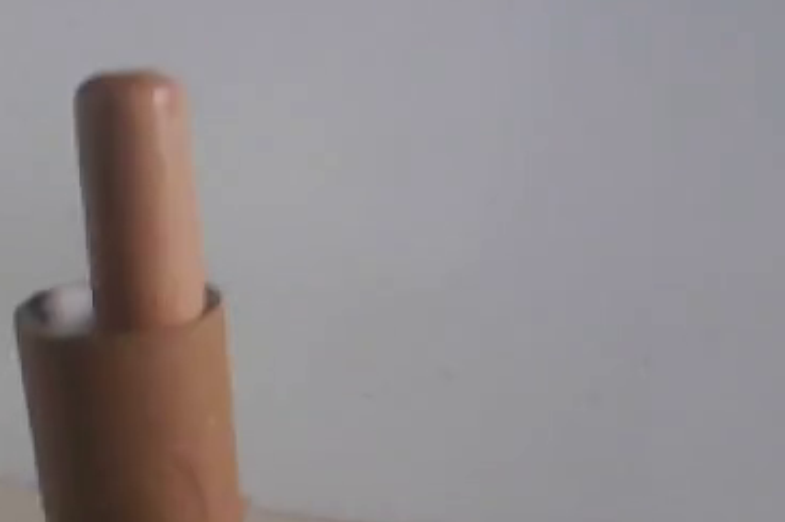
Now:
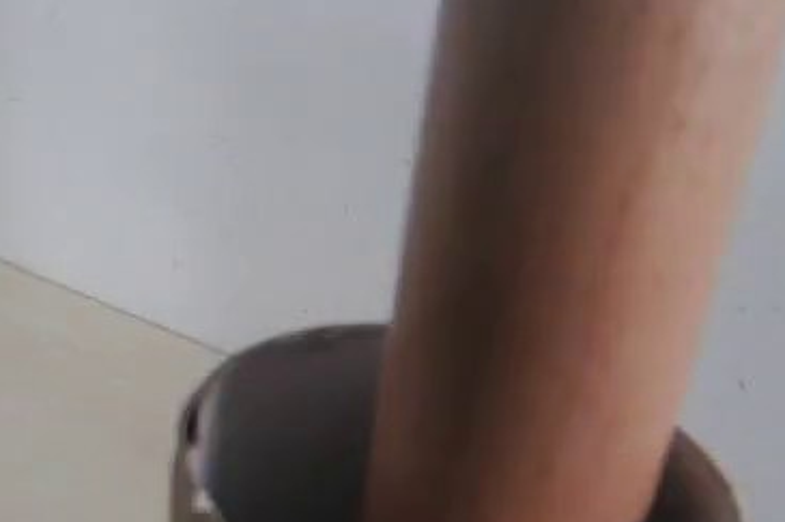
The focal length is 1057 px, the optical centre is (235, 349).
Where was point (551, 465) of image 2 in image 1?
[161, 297]
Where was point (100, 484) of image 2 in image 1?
out of view
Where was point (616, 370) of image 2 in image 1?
[173, 256]
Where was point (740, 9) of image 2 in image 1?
[176, 127]
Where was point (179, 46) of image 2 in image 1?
out of view
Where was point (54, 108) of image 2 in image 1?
out of view
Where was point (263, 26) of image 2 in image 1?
out of view
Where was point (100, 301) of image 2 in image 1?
out of view
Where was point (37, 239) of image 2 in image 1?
out of view
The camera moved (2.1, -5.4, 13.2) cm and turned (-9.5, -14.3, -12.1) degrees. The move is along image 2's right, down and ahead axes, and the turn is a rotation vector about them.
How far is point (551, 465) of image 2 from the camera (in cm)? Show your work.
Match in image 1: (161, 297)
Lens distortion: small
With the camera's turn undone = (161, 297) rotated by (9.5, 14.3, 12.1) degrees = (459, 130)
Disparity in y = 130 - 465 = -335 px
Pixels from centre = 130 - 349 = -219 px
Depth = (focal length · move down - pixels from centre · move ahead) / disparity = (1057 · (-5.4) - (-219) · 13.2) / (-335) = (-5707.8 - (-2890.8)) / (-335) = -2817 / (-335) = 8.4 cm
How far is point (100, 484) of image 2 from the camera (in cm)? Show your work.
Match in image 1: out of view, so can't triangulate
Depth by eye ≈ 52.5 cm
